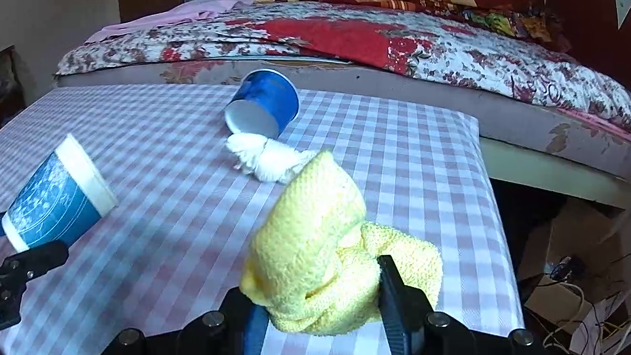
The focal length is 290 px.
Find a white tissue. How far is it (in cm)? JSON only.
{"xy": [273, 162], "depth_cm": 26.9}
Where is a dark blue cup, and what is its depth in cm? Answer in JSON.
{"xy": [266, 101], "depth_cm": 29.6}
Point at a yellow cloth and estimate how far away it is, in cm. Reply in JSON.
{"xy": [310, 267], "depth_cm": 7.5}
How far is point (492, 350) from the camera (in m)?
0.06
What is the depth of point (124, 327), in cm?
16.0
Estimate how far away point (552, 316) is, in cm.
52.8
